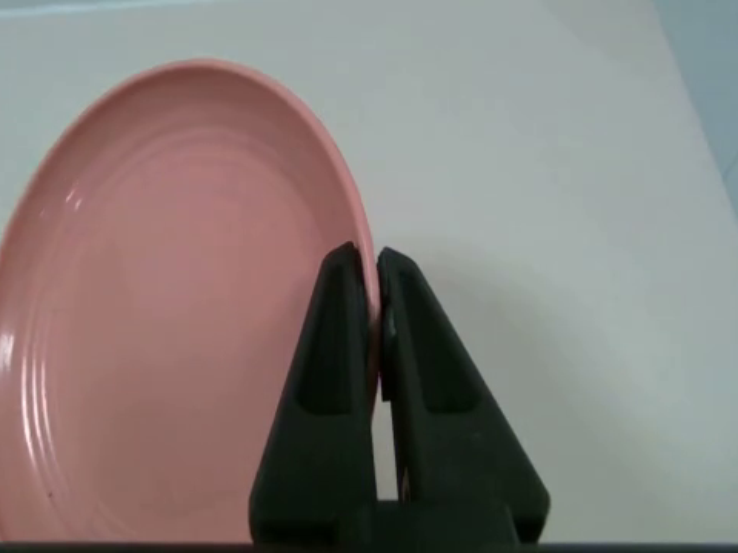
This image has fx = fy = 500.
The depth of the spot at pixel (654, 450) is 21.1cm.
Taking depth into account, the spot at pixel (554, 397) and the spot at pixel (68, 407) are 19.7cm apart.
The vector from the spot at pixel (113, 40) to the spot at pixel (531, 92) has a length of 41.9cm.
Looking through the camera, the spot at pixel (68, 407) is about 16.8cm away.
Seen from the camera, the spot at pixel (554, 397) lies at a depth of 22.9cm.
